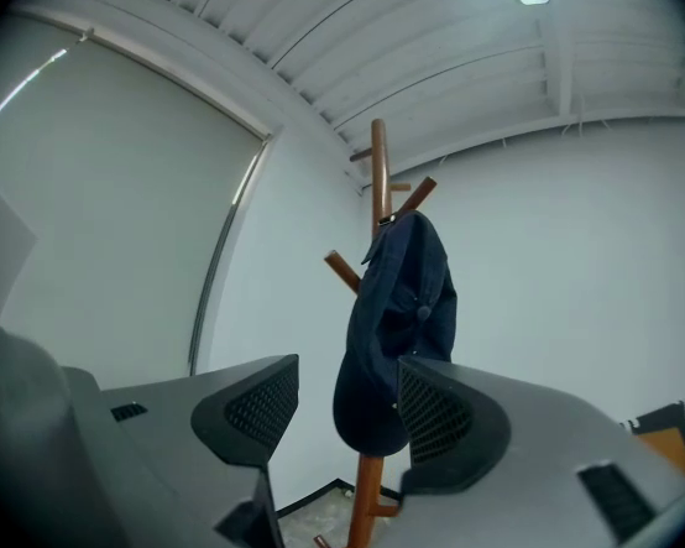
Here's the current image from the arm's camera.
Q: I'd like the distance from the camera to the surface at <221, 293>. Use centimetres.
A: about 75.5 centimetres
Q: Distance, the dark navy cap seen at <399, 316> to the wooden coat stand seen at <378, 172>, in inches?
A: about 9.9 inches
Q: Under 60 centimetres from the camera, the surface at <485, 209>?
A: nope
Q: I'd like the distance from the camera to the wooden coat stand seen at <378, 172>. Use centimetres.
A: about 29.3 centimetres
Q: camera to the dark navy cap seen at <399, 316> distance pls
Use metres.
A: about 0.164 metres
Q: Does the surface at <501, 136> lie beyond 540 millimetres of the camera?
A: yep
